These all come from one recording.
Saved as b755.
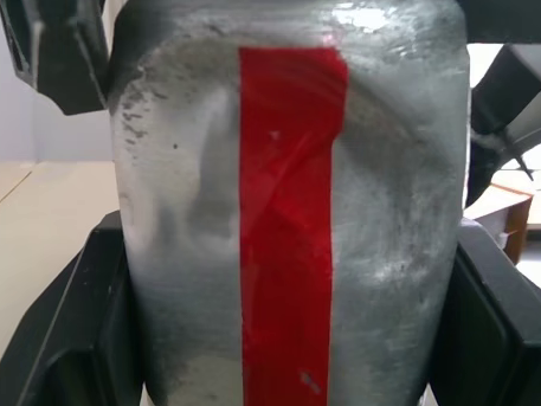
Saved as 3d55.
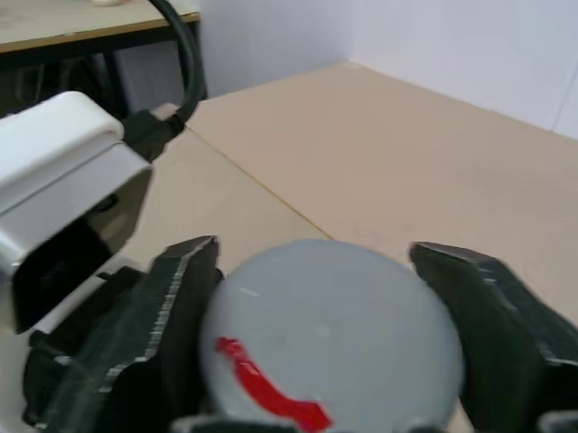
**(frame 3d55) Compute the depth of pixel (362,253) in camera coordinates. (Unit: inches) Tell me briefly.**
Approximately 3.5 in.

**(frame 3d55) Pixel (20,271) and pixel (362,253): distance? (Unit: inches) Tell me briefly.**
Straight line: 2.8 in.

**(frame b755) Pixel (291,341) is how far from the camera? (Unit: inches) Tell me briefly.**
Looks like 2.5 in.

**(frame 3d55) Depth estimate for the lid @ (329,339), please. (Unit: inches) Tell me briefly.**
About 2.8 in.

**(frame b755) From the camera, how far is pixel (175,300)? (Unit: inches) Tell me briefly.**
It's 2.5 in away.

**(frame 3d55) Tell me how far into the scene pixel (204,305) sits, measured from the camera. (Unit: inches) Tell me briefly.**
Pixel (204,305) sits about 3.3 in away.

